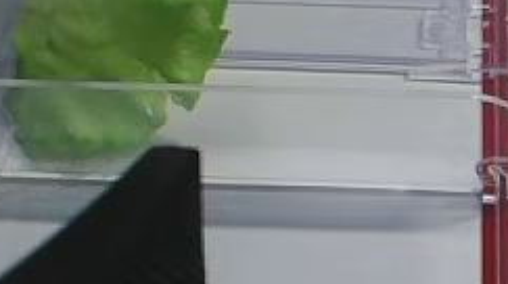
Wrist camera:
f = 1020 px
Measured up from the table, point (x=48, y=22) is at 4.4 cm.
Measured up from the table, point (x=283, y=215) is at 0.0 cm.
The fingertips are 17.3 cm off the table.
